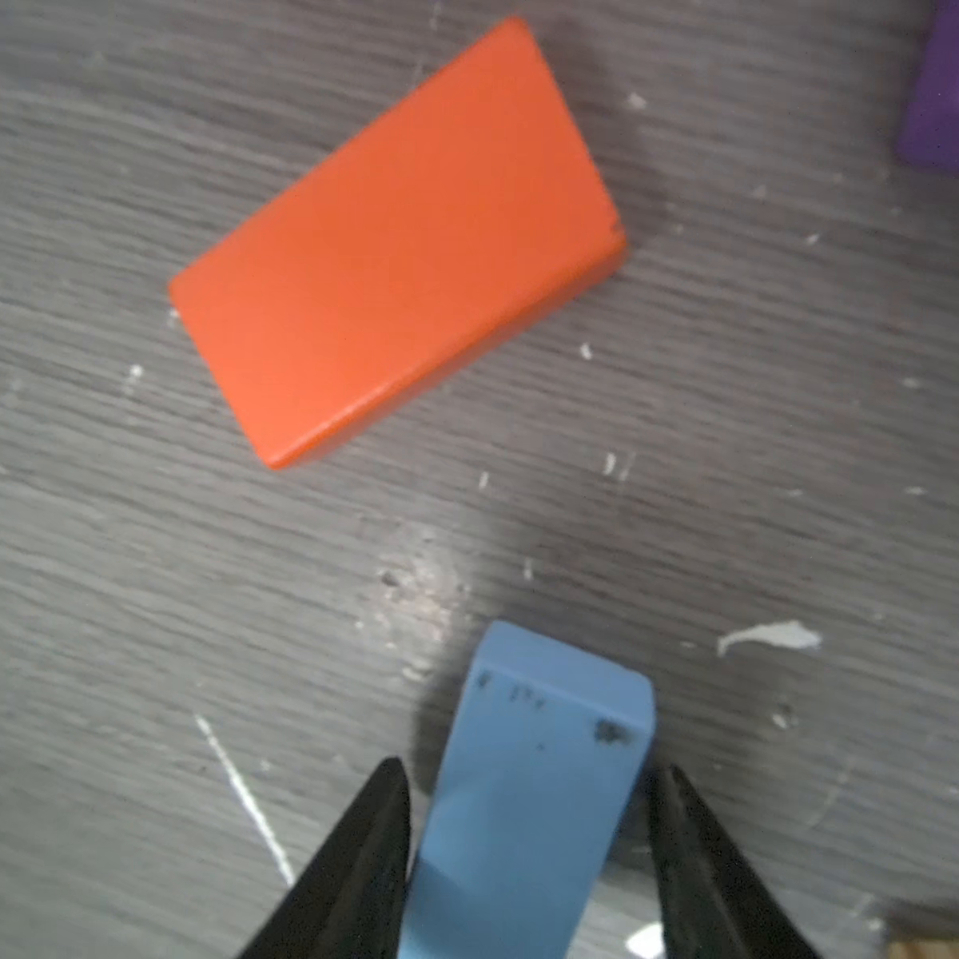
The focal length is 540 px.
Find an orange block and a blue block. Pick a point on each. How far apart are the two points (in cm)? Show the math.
Orange block: at (453, 224), depth: about 6.9 cm
Blue block: at (549, 741), depth: about 7.9 cm
Gap in the image plane: about 6.8 cm
Depth gap = 7.9 - 6.9 = 1.0 cm
Total distance = sqrt(gap in the image plane^2 + depth gap^2) = sqrt(6.8^2 + 1.0^2) = 6.9 cm
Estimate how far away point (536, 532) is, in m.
0.090
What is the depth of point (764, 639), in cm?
8.8
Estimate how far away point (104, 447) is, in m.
0.099
